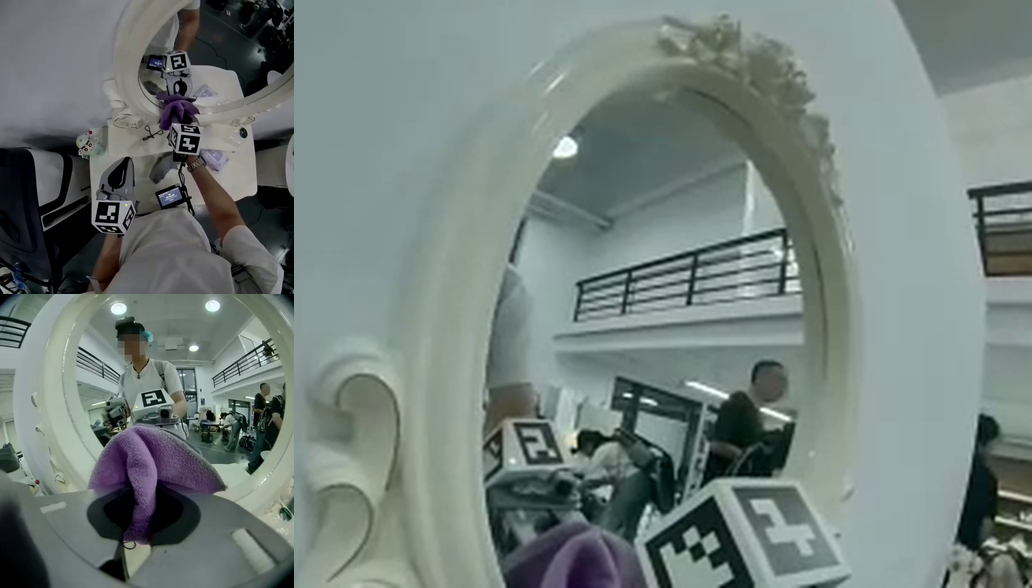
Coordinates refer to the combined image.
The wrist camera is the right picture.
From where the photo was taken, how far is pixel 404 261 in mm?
219

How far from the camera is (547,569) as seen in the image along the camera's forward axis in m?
0.260

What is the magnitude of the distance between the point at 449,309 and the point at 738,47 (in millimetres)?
383

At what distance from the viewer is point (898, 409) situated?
0.730 m

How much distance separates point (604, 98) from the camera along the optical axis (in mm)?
336

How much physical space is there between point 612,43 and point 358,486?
360mm

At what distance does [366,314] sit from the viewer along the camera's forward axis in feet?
0.662

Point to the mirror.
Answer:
(647,352)

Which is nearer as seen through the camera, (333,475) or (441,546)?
(333,475)

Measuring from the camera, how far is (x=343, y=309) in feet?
0.639

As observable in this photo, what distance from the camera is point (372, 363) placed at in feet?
0.611

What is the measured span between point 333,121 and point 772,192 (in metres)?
0.468

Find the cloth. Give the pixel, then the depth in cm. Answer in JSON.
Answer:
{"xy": [573, 572], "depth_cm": 27.2}

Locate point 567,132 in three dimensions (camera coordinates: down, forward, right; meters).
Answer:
(-0.113, 0.300, -0.060)

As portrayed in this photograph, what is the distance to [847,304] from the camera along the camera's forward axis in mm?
566

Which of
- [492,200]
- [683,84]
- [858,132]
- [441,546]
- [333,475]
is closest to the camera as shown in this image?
[333,475]

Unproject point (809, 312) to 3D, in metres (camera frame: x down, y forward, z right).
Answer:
(0.019, 0.584, 0.186)

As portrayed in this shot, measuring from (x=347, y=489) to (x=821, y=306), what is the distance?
1.814 ft

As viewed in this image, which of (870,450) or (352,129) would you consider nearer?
(352,129)
